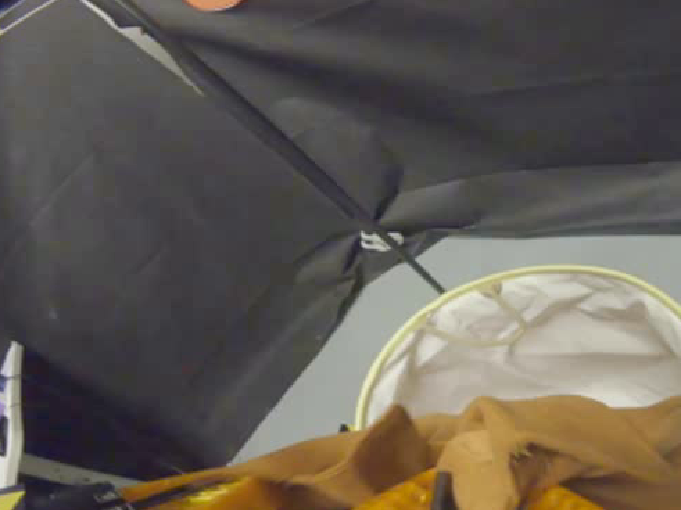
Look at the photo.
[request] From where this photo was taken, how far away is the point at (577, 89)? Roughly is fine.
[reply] 59 cm
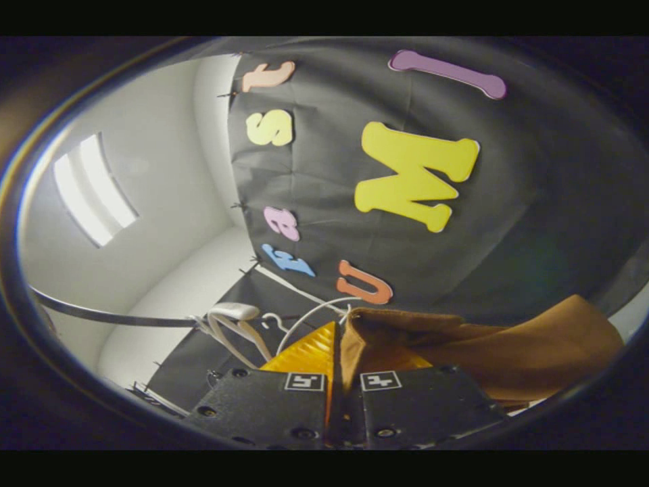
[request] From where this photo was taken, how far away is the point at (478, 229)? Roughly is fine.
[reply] 42 cm
